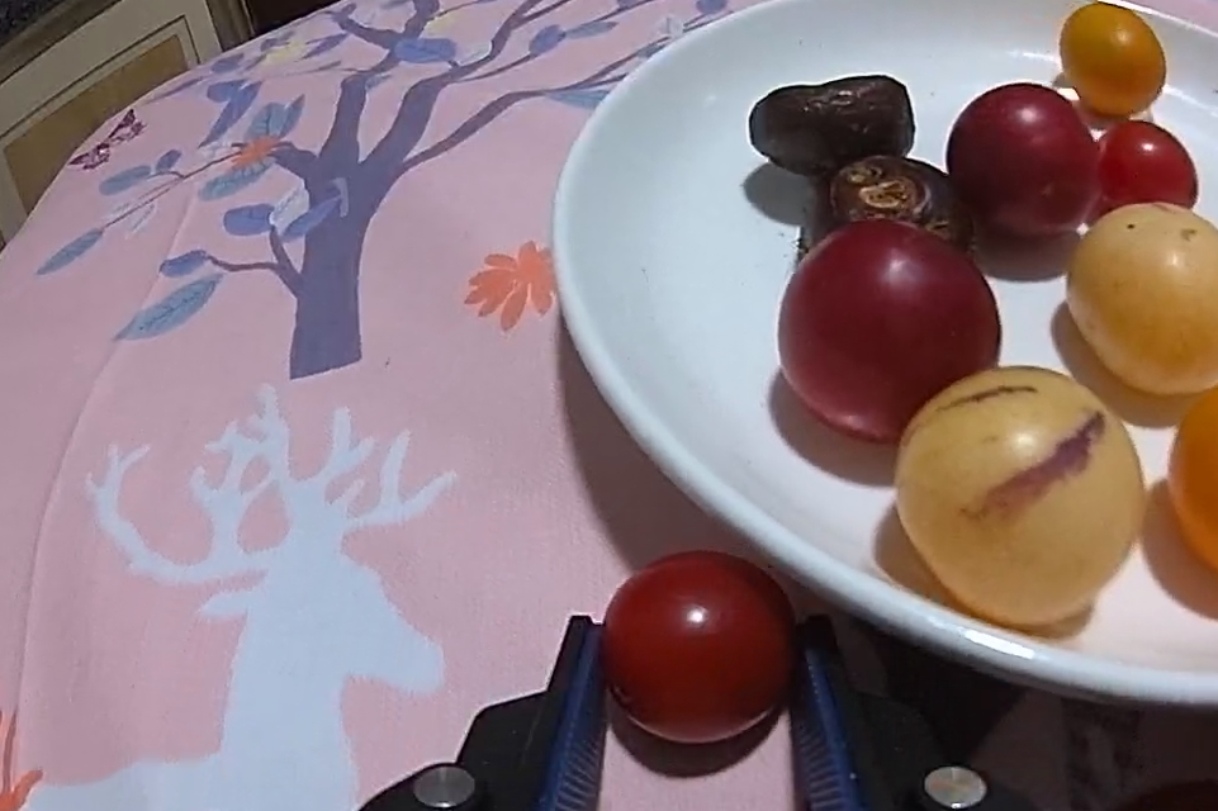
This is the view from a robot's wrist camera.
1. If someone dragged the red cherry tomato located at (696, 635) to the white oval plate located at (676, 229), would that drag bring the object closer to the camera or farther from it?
Farther.
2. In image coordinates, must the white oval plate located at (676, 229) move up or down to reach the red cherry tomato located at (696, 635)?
Down.
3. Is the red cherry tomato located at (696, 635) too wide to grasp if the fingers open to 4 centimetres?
Nope.
